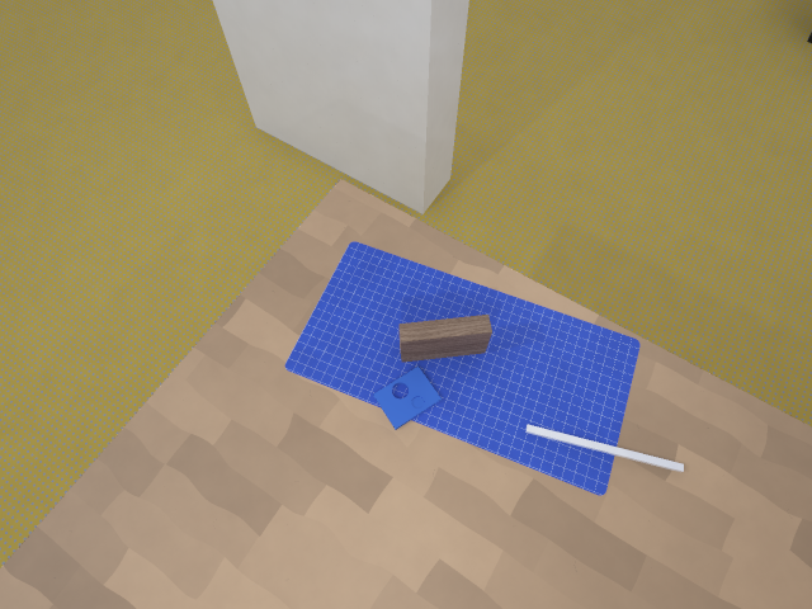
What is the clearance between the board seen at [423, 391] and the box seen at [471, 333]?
Around 12 mm.
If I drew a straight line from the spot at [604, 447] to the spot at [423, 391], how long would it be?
Around 295 mm.
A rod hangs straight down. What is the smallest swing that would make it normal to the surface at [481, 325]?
Around 1 deg.
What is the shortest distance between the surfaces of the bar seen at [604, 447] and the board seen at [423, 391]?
Around 141 mm.
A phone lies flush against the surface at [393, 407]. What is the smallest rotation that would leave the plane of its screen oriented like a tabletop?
Around 1 deg.
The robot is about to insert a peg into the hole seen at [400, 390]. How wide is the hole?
Around 28 mm.
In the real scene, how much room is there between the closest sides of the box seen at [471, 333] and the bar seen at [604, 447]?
Around 137 mm.
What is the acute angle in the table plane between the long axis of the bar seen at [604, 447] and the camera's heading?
Around 75 deg.
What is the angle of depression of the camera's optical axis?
Around 64 deg.
